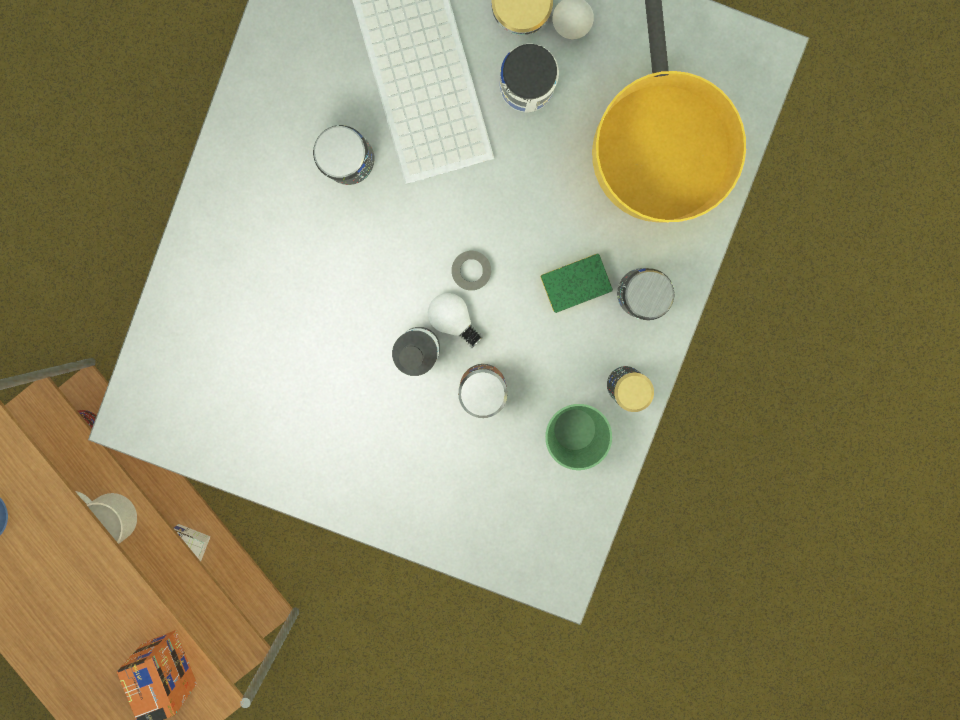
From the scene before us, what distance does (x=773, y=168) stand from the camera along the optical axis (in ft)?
9.73

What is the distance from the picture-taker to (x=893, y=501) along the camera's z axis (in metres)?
3.01

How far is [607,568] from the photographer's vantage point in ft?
9.90

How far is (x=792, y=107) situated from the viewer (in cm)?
295.7

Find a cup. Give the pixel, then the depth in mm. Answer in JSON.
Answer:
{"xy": [578, 437], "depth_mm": 2097}

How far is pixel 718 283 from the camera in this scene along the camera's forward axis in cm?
298.0

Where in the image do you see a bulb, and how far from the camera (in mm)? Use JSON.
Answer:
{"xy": [452, 317], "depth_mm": 2036}

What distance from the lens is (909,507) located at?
3.01 metres

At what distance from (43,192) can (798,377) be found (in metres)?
1.57

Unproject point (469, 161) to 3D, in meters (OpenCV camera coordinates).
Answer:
(-0.015, -0.278, 2.062)

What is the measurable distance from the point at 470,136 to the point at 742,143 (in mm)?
375

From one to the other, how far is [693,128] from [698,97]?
0.04 meters

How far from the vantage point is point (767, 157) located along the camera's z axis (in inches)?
116.67

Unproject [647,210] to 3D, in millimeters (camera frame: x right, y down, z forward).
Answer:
(236, -211, 2076)

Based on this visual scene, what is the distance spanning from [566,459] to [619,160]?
0.43 meters

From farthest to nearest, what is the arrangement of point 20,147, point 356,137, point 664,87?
point 20,147
point 664,87
point 356,137

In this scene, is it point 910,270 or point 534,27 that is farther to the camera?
point 910,270

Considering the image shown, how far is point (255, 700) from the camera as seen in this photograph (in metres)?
3.04

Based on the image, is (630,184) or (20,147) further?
(20,147)
